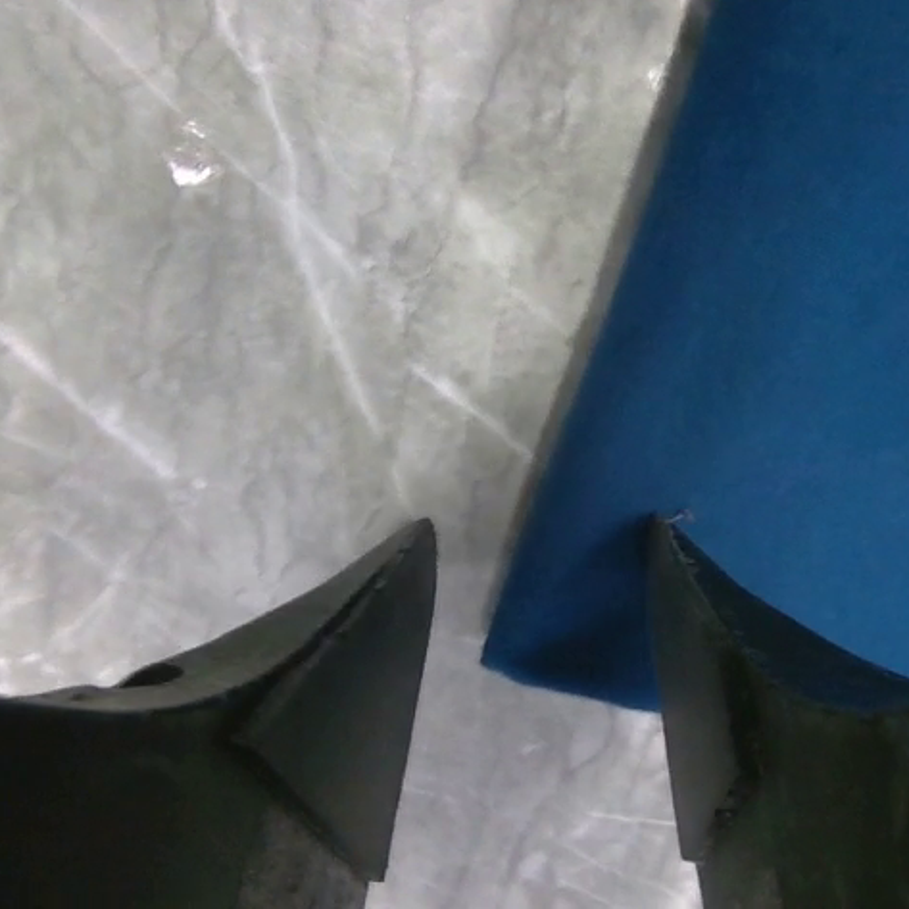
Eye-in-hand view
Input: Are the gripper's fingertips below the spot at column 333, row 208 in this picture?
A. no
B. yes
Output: B
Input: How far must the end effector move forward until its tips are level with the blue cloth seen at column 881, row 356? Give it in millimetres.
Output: 18 millimetres.
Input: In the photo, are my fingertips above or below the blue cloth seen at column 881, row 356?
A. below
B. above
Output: A
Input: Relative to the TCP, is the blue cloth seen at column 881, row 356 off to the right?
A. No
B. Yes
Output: B
